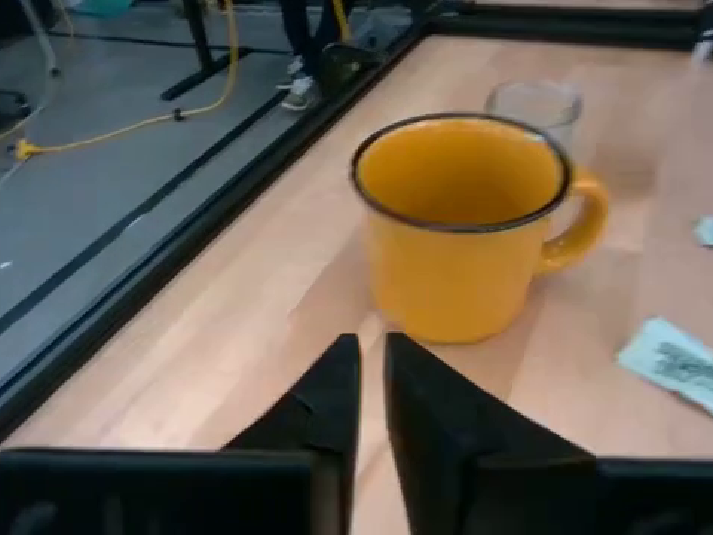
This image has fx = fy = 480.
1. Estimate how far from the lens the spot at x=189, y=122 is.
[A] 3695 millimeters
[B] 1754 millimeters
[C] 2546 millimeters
[C]
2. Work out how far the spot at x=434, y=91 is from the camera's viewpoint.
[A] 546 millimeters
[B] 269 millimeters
[A]
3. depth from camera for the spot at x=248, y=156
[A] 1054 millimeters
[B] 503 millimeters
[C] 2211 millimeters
[C]
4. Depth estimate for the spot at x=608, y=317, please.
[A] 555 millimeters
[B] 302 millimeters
[B]
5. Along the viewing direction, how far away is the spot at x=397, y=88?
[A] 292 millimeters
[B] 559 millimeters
[B]
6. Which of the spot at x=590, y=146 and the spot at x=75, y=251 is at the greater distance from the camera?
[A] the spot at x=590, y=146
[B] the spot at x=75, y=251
[B]
